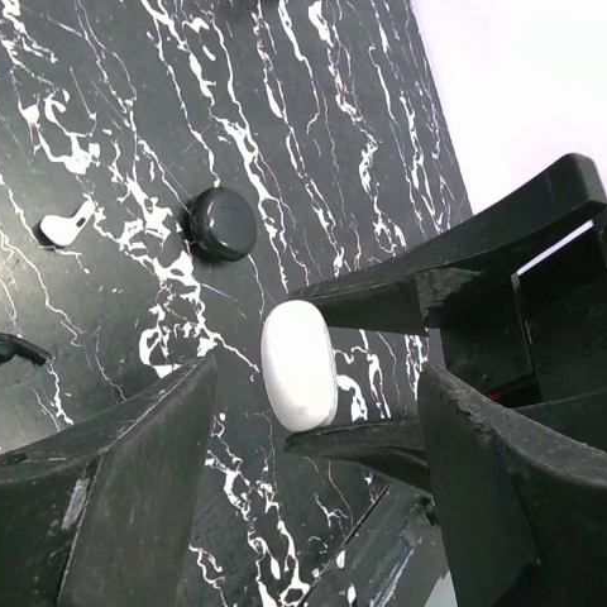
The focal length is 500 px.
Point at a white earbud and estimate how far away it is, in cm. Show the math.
Pixel: (60, 230)
Opposite edges: (45, 235), (90, 218)
Size in pixels = sqrt((90 - 45)**2 + (235 - 218)**2) = 48 px
True size ~ 2.3 cm
Distance = focal length * true size / size in pixels = 500 * 2.3 / 48 = 24.0 cm
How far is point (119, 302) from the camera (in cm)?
27.2
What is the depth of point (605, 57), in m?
0.571
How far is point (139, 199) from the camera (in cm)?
29.2
